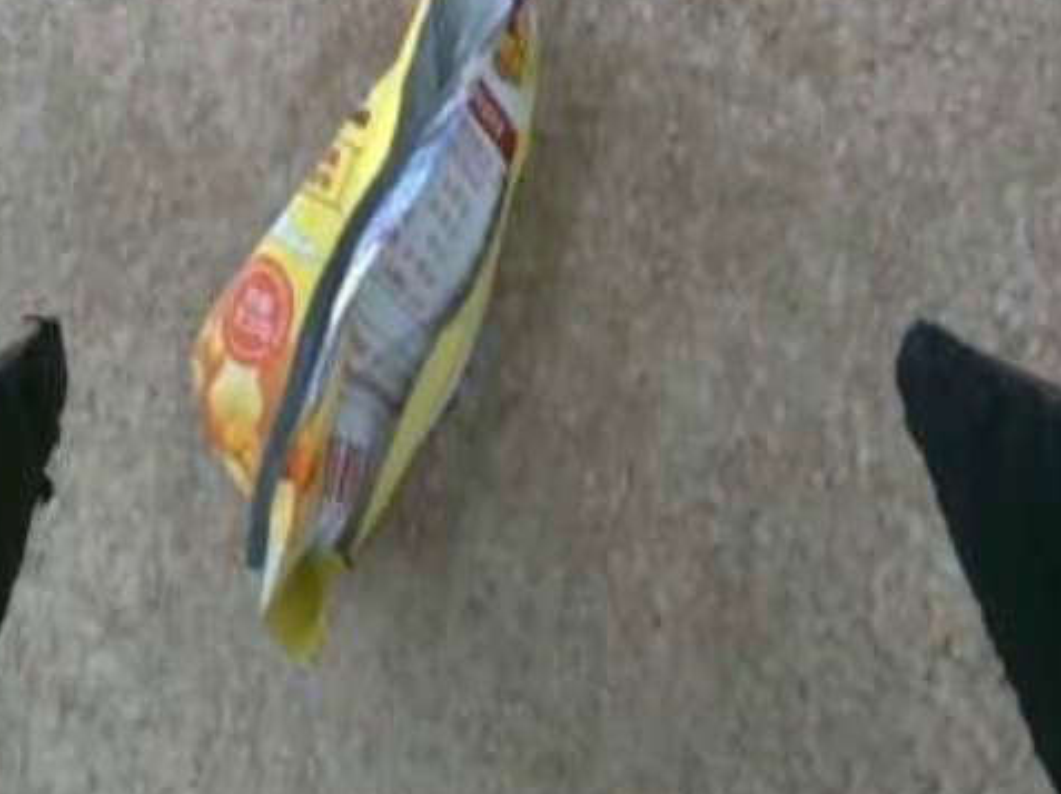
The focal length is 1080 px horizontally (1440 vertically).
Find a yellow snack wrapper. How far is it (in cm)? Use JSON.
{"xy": [372, 270], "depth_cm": 17.7}
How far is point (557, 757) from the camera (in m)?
0.199
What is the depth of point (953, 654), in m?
0.177
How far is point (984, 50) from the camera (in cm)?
19.0
